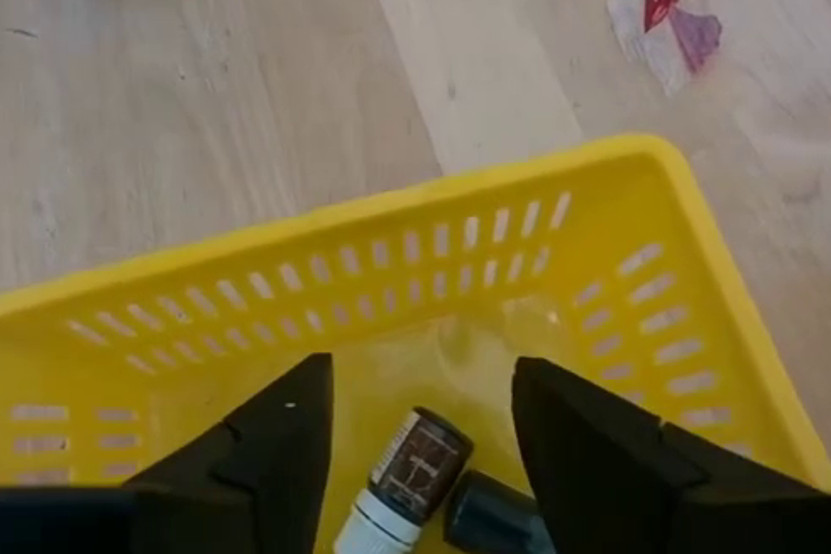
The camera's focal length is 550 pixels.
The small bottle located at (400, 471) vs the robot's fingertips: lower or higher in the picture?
Lower.
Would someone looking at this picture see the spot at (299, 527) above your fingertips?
No.
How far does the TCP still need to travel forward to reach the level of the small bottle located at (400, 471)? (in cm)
1.3cm.
